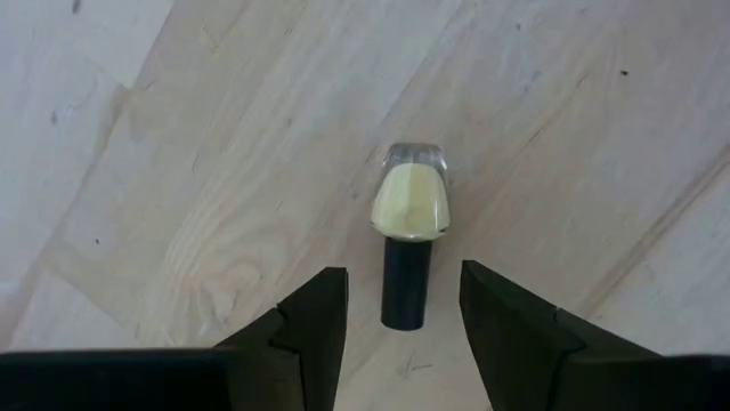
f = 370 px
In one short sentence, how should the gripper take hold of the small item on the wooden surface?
Close the jaws gently around its sides and avoid squeezing the glossy part too hard.

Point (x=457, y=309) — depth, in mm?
140

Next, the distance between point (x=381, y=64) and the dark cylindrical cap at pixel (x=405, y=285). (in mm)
79

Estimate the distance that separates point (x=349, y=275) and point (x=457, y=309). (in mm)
44

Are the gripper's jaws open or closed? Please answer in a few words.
Open.

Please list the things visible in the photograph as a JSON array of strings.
["small bottle with pale yellow contents and a black cap", "black gripper jaws", "light wooden surface"]

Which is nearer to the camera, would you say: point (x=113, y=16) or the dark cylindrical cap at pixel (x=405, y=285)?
dark cylindrical cap at pixel (x=405, y=285)

